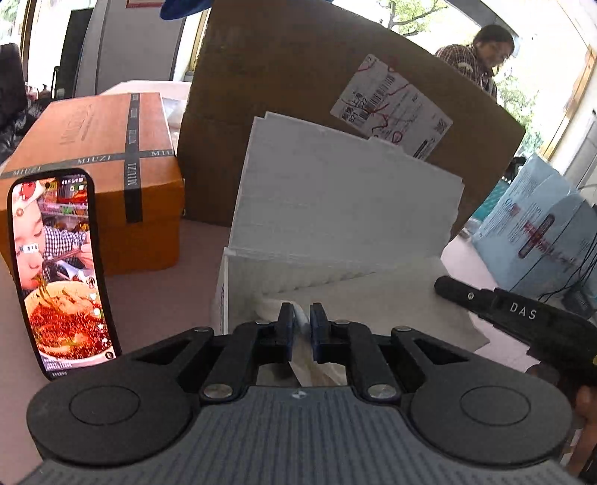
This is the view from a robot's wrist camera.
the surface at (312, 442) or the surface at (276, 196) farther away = The surface at (276, 196)
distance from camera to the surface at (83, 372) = 5 cm
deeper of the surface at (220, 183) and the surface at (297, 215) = The surface at (220, 183)
